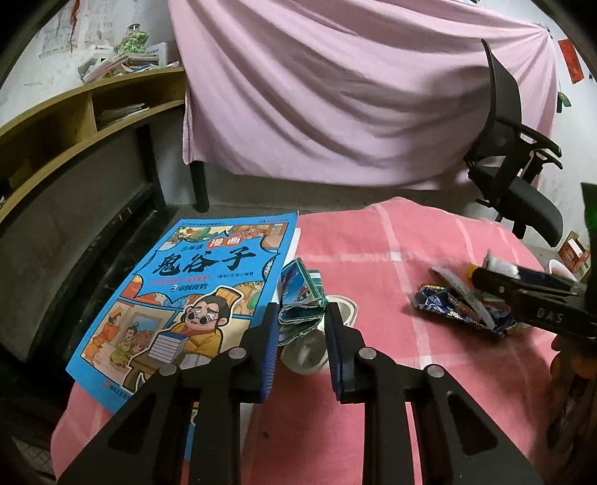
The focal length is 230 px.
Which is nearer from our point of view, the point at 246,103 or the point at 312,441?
the point at 312,441

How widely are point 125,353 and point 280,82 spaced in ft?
2.764

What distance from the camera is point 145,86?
0.517 m

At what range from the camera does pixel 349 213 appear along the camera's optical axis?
0.782ft

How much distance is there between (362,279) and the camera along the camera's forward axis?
0.172m

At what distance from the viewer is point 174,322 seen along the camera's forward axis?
0.121 m

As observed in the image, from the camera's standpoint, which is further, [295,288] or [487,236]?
[487,236]

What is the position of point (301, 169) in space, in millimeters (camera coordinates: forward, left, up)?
(854, -7, 324)

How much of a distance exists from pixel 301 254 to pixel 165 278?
11.6 centimetres

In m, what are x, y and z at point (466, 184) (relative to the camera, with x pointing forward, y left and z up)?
(0.832, -0.787, 0.321)

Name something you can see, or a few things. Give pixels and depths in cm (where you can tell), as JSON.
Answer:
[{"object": "pink checked tablecloth", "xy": [410, 243], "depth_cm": 20.2}, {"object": "wooden shelf", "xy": [75, 123]}, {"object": "crumpled blue-green carton", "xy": [299, 295], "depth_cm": 12.6}, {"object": "clear plastic cup", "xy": [304, 354]}, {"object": "pink draped sheet", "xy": [336, 93], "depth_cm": 66.3}, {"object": "black office chair", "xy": [515, 179]}]

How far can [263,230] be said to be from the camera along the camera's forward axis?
0.198 m

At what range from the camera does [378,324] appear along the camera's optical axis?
14.1cm

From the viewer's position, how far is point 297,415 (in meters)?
0.100

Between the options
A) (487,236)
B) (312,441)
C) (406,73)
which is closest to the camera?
(312,441)

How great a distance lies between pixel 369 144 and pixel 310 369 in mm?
873

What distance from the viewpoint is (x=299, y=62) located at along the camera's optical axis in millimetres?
584

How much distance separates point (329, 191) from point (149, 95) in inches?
34.53
